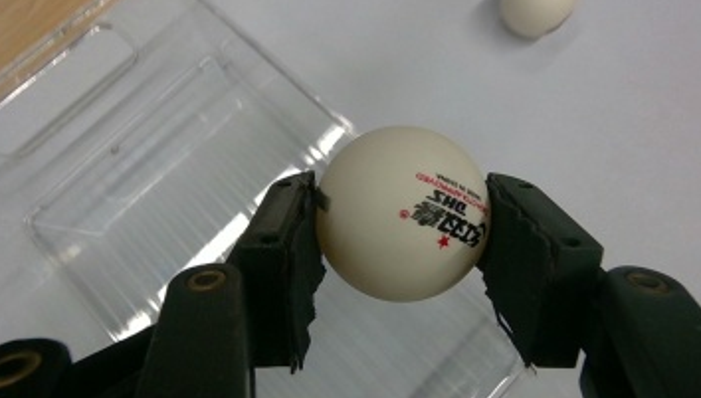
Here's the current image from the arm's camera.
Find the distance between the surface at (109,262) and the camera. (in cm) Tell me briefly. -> The camera sees the surface at (109,262) at a depth of 24.3 centimeters.
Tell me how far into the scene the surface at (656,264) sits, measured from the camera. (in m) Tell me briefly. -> The distance between the lens and the surface at (656,264) is 0.221 meters.
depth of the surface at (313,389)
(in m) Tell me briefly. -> Measured from the camera, the surface at (313,389) is 0.220 meters away.
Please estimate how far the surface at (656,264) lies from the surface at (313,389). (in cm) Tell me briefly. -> The distance from the surface at (656,264) to the surface at (313,389) is 19.0 centimeters.
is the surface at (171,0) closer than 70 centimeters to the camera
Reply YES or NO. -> YES
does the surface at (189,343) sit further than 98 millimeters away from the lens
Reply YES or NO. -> NO
